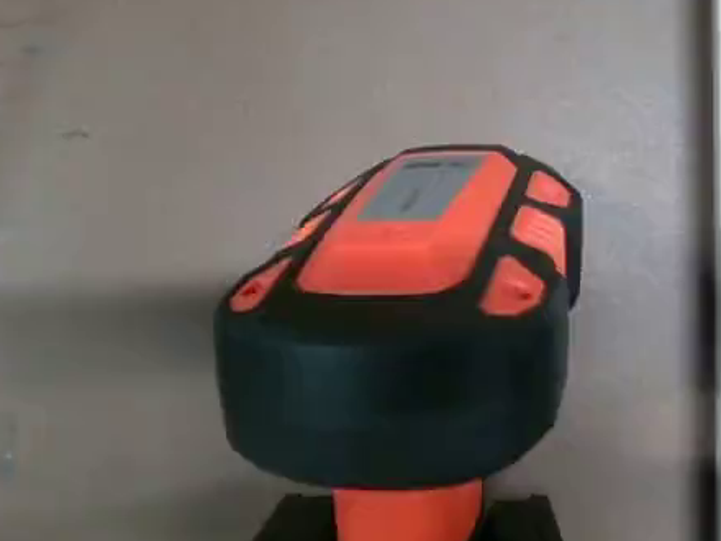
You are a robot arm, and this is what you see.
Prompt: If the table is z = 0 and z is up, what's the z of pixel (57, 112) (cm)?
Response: 0.0cm.

